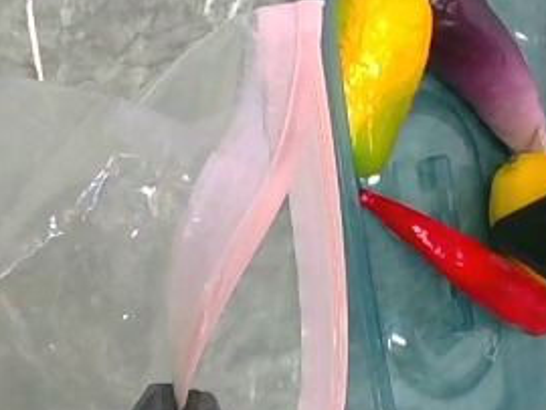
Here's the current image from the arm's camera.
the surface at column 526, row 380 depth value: 512 millimeters
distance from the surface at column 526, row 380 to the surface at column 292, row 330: 190 millimeters
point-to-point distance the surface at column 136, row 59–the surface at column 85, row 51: 25 millimeters
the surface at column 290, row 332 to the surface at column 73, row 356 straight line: 125 millimeters
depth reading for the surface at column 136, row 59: 379 millimeters
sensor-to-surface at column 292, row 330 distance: 412 millimeters
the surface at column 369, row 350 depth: 355 millimeters
